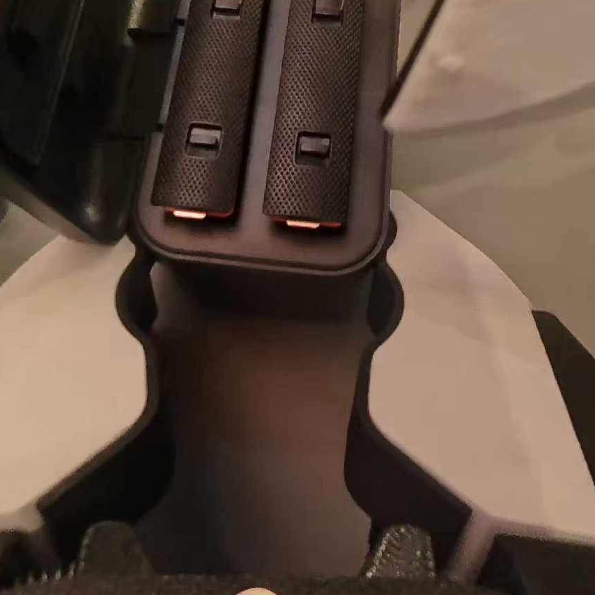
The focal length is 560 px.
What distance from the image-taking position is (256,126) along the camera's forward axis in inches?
4.06

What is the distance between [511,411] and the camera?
0.258ft

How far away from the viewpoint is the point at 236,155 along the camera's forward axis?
9.7 cm

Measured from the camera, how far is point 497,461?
0.237 ft

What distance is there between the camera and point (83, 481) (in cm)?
6.6

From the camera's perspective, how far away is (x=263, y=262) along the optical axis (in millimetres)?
98

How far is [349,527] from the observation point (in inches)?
5.42

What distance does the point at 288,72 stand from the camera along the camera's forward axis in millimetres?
101
